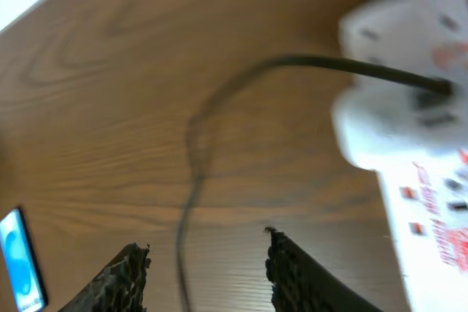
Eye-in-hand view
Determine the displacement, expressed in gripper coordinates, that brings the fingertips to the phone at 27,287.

25.3cm to the left, then 28.3cm down, then 23.5cm forward

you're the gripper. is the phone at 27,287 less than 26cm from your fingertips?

no

